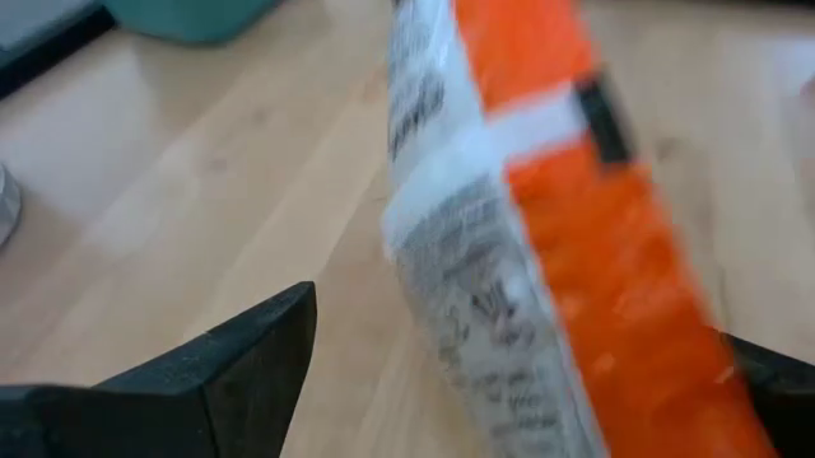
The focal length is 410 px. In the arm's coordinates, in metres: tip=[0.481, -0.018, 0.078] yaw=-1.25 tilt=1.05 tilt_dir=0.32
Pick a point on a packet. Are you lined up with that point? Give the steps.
Packet: pixel (548, 255)
Going straight down, the gripper lands at: (448, 305)
Error right in the picture ≈ 0.008 m
Error up in the picture ≈ -0.023 m (as if seen from straight overhead; perspective puts the point's pixel above the landing spot)
Picture right, in the arm's axes = (cos(yaw), sin(yaw)) = (cos(-1.25), sin(-1.25)) = (0.315, -0.949)
Picture up, in the arm's axes = (-sin(yaw), cos(yaw)) = (0.949, 0.315)
Move = error right × picture right + error up × picture up = 0.008 × (0.315, -0.949) + (-0.023) × (0.949, 0.315) = (-0.019, -0.015) m
Goal = tip + move = (0.481, -0.018) + (-0.019, -0.015) = (0.462, -0.033) m
Length of the move = √((-0.019)² + (-0.015)²) = 0.024 m
Lined up (within 0.02 m)? 0.024 ≥ 0.02, so no
